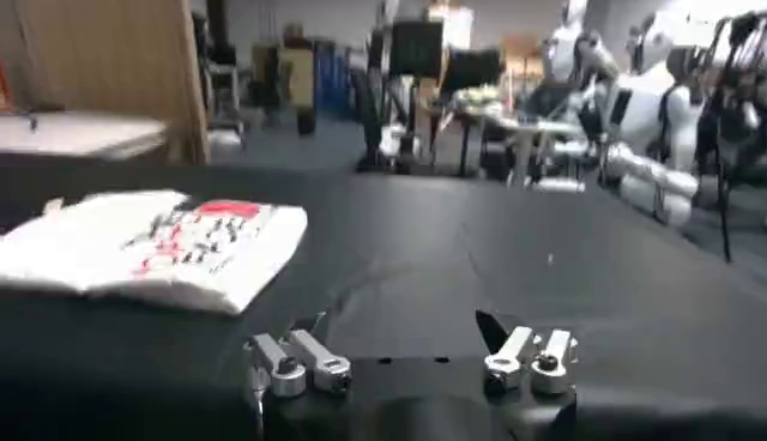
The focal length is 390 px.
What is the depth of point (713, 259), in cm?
54.2
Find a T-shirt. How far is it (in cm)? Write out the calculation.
Position in the image: (150, 247)
Edges: (14, 228), (287, 262)
Size in pixels = √((287 − 14)² + (262 − 228)²) = 275 px
Real size ≈ 30.5 cm
Distance from the camera = focal length × real size / size in pixels = 390 × 30.5 / 275 = 43.3 cm
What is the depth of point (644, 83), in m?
1.79
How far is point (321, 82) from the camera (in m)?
7.27
